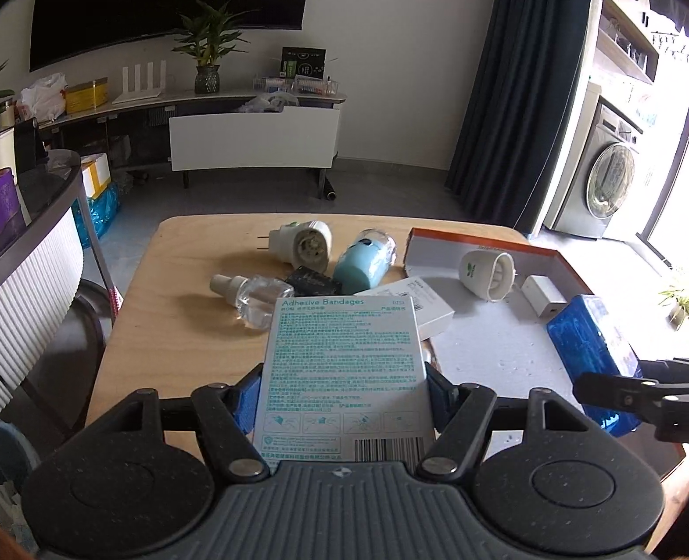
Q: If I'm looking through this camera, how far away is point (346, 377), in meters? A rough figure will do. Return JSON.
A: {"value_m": 0.12}
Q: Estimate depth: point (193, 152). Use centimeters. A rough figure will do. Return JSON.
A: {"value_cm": 103}
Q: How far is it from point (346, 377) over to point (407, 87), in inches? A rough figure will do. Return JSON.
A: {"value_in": 66}
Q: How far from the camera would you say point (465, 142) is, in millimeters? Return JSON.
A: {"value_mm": 1502}
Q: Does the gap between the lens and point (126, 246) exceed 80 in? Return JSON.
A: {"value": false}
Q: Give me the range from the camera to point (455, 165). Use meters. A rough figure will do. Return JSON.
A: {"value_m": 1.61}
